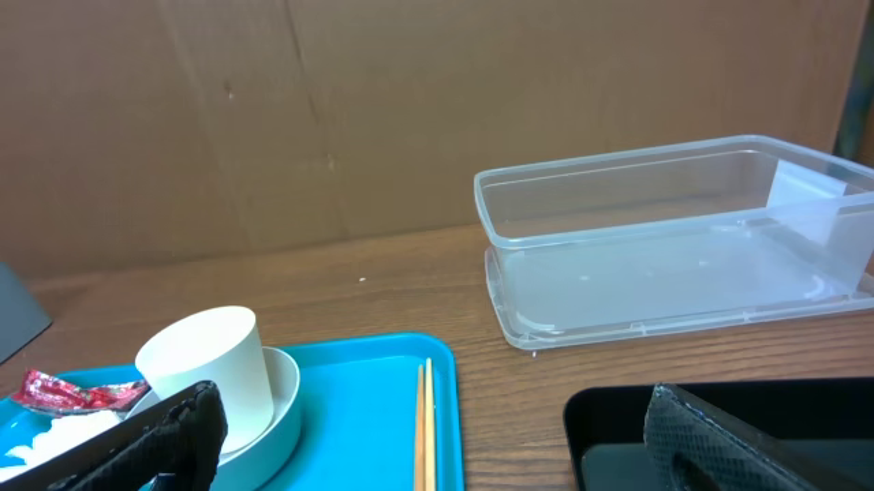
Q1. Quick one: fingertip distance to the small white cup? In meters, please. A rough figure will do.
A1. 0.23 metres

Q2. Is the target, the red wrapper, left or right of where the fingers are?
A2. left

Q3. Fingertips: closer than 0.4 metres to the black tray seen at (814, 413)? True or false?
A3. true

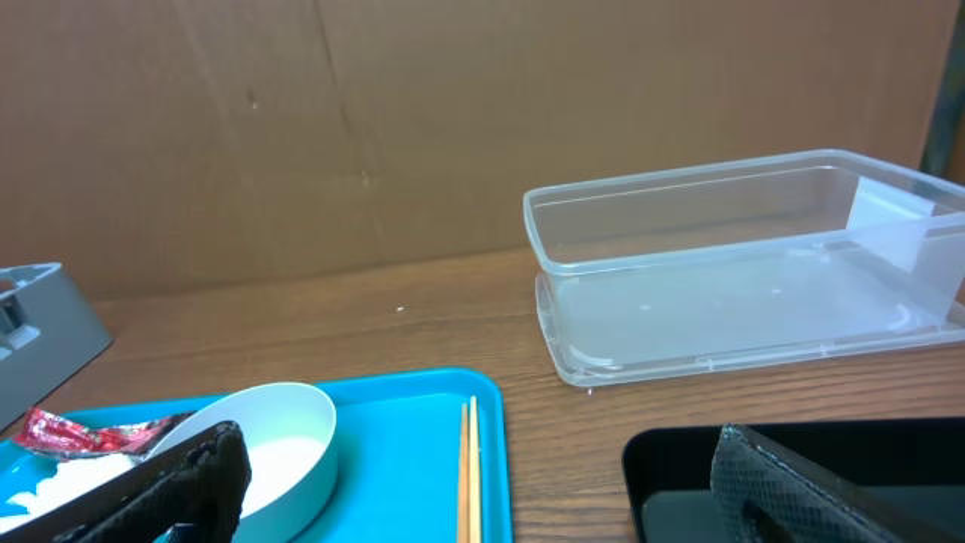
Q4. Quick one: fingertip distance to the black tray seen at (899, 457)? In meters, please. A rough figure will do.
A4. 0.28 metres

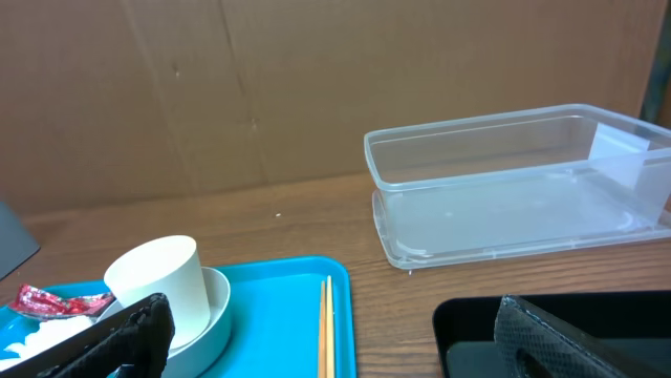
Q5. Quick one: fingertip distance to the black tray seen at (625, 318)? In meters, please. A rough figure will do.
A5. 0.28 metres

